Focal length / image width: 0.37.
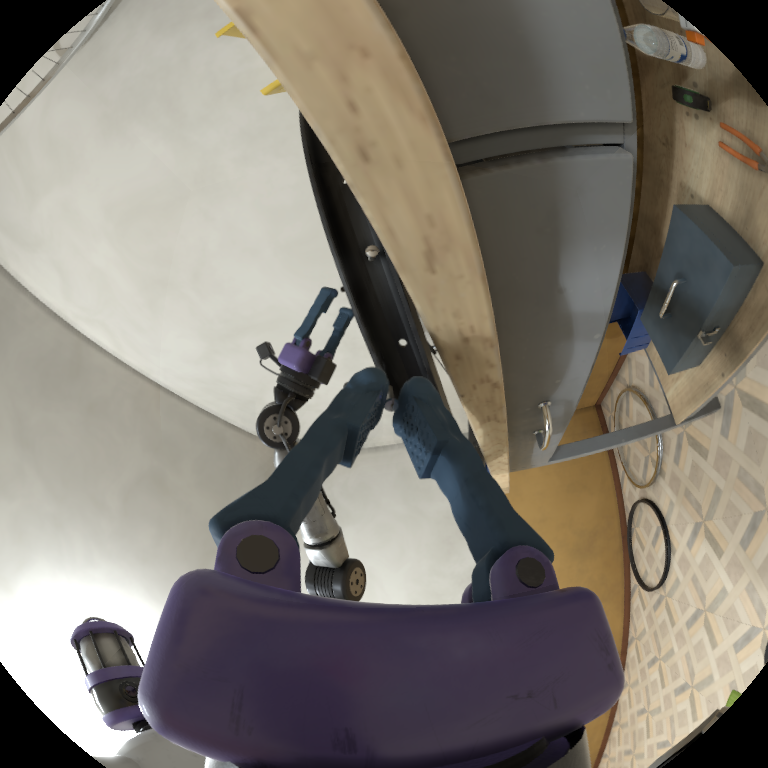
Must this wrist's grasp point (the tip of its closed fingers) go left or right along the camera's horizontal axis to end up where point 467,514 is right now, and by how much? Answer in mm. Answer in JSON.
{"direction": "right", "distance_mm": 24}

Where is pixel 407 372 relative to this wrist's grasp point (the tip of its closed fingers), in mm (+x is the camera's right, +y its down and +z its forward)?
(12, -14, 44)

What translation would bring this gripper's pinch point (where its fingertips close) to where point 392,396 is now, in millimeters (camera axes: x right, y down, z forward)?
(1, -1, -4)

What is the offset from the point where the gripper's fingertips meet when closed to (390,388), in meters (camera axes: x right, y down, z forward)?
(0.000, -0.004, 0.002)

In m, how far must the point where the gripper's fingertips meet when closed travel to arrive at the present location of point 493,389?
0.107

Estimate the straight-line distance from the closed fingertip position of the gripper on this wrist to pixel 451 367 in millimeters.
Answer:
63

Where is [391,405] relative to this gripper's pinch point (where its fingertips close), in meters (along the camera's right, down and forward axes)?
(0.000, 0.003, -0.006)

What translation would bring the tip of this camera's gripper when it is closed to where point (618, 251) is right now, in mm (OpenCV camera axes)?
(169, -104, 8)

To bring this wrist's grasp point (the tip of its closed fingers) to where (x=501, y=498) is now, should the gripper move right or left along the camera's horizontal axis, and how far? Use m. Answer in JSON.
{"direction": "right", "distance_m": 0.034}

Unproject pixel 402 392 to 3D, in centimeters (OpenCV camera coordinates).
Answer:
(0.8, 0.4, 12.5)

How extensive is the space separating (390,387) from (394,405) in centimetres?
1.4

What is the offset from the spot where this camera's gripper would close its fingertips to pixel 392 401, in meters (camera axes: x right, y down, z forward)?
(0.001, 0.001, -0.008)

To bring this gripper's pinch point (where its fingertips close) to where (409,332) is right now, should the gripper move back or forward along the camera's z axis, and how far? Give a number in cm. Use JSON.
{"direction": "forward", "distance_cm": 2.8}

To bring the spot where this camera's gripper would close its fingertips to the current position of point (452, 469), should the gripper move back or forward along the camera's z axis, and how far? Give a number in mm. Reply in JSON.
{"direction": "back", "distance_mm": 41}

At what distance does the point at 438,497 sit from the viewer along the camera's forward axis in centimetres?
196.7

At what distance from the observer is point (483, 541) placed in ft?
0.239

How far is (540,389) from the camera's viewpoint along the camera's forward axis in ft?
1.064

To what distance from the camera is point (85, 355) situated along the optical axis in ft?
3.186
